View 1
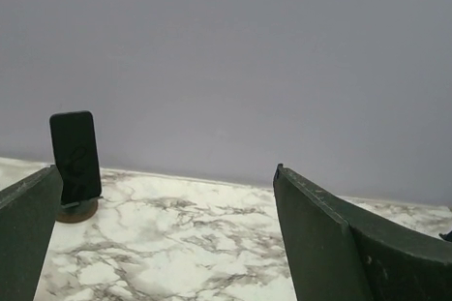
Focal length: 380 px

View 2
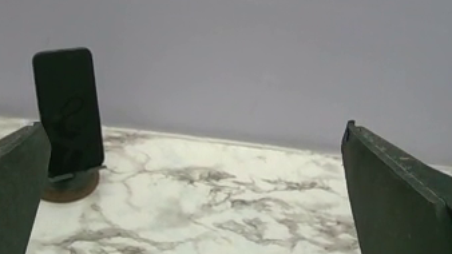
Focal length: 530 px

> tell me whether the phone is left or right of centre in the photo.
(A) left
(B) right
(A) left
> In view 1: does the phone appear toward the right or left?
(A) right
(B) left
(B) left
